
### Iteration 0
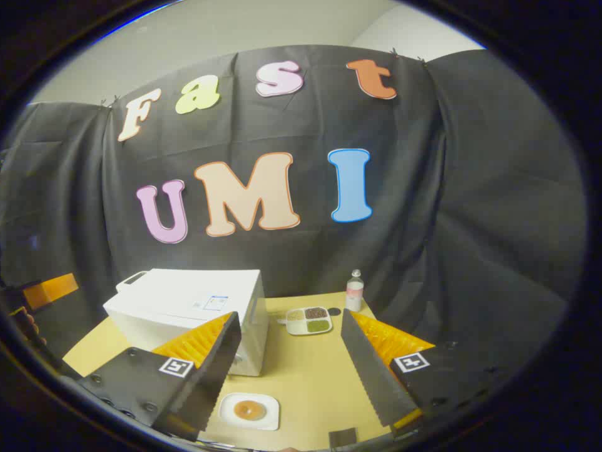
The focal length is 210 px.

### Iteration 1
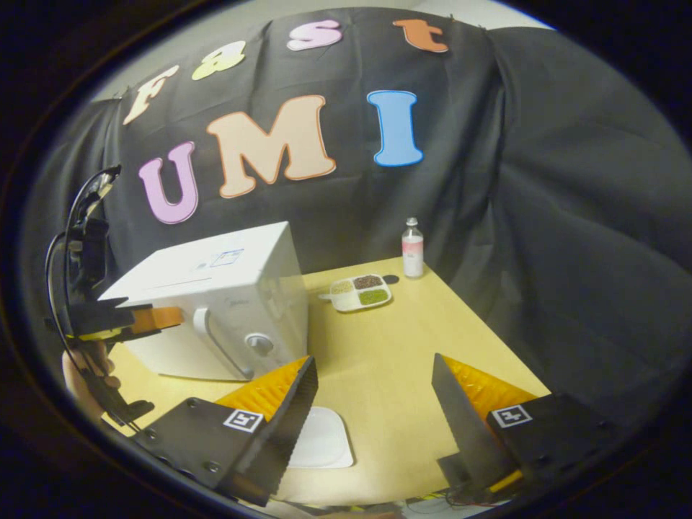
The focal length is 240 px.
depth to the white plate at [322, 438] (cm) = 24.2
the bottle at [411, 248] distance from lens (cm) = 59.5
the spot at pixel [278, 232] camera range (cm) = 44.2
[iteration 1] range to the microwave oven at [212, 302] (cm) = 27.1
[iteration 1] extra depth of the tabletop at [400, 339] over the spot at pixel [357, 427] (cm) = 17.0
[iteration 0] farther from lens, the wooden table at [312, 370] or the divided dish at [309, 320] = divided dish
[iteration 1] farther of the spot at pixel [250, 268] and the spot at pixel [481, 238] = spot at pixel [481, 238]
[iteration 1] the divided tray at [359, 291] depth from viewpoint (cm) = 61.2
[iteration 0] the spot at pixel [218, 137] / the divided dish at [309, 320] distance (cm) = 81.4
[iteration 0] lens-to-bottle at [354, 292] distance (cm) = 62.8
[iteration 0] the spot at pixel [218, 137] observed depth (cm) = 63.2
